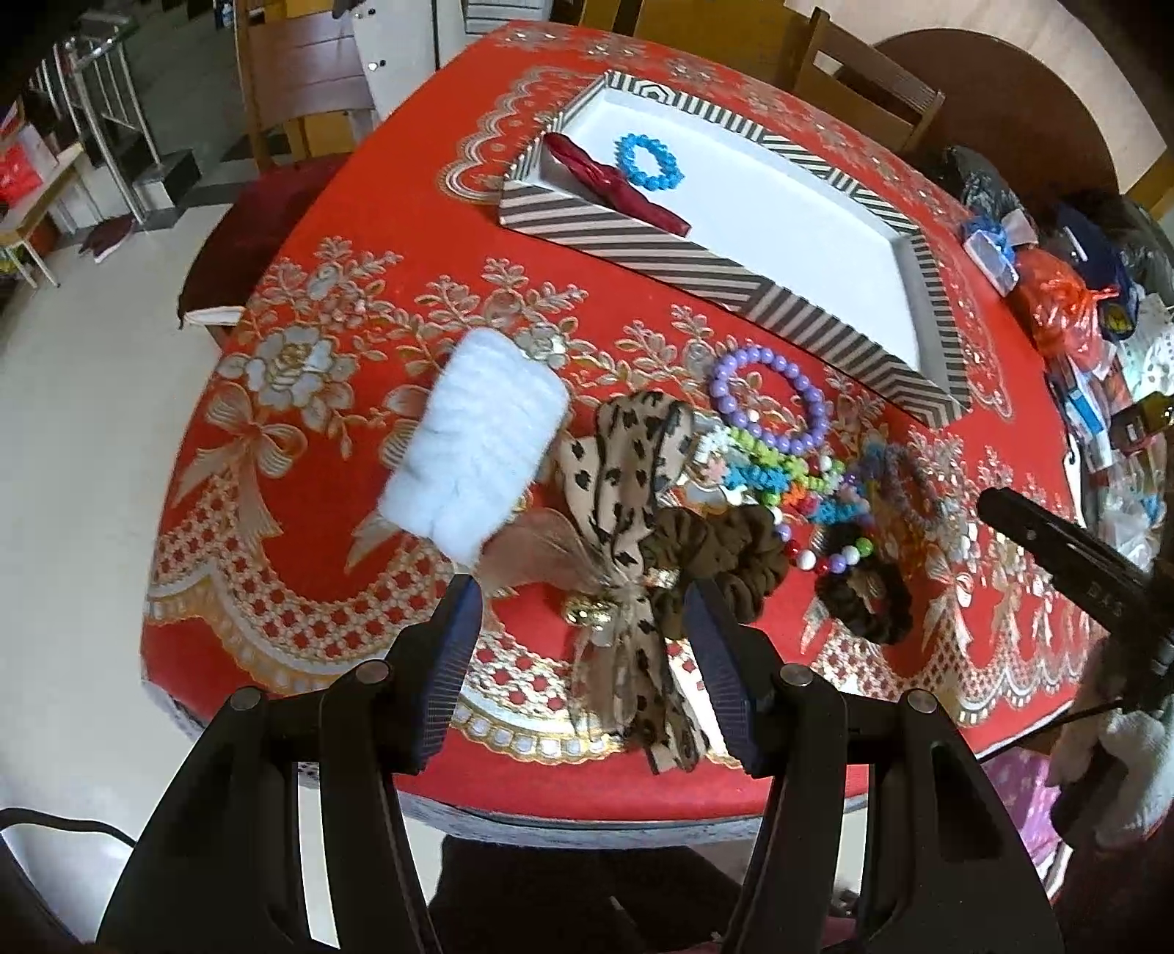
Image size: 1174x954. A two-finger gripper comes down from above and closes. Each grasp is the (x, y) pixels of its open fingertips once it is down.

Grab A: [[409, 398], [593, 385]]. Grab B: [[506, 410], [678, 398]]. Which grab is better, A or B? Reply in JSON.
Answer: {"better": "A", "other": "finger_hits_object"}

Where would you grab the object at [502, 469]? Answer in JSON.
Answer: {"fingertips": [[393, 442], [522, 557]]}

